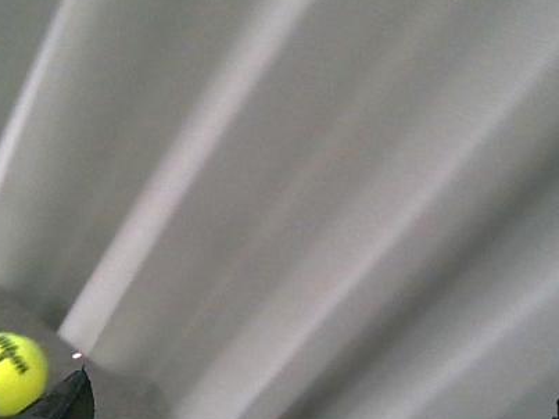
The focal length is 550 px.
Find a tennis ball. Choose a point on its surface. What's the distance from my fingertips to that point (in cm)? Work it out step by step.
Where the fingertips would meet: pixel (314, 390), depth: about 10.0 cm
Tennis ball: pixel (3, 369), depth: about 45.2 cm
Ahead = object depth - fingertip depth = 45.2 - 10.0 = 35.2 cm
Right of the fingertips: about -22.8 cm
Down from the fingertips: about 6.3 cm
Total distance = sqrt(ahead^2 + right^2 + down^2) = sqrt(35.2^2 + (-22.8)^2 + 6.3^2) = 42.4 cm
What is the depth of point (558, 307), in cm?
43.1
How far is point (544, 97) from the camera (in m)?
0.400
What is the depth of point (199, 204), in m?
0.489
